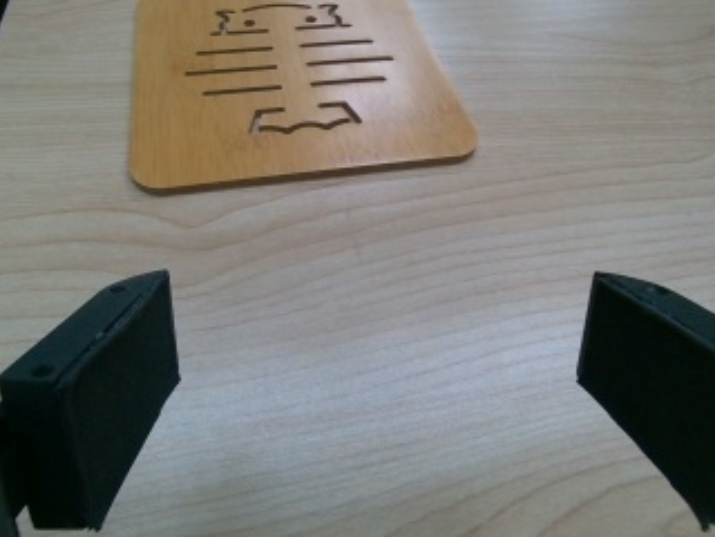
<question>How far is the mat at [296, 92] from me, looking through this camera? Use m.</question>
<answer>0.211</answer>
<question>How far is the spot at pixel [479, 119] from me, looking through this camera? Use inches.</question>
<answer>8.5</answer>
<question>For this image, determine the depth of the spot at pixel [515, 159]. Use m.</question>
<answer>0.205</answer>
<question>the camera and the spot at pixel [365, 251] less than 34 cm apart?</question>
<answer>Yes.</answer>
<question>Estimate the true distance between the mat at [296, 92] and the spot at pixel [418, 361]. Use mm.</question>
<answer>130</answer>
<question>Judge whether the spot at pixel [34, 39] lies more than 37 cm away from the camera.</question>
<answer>No.</answer>
